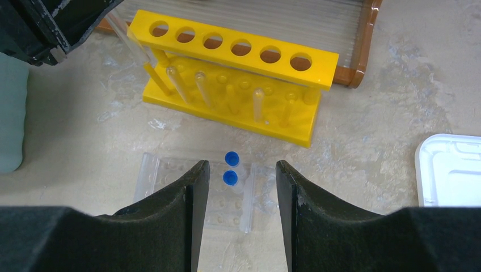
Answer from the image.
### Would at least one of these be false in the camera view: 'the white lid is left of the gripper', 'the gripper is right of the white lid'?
yes

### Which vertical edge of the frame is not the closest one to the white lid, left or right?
left

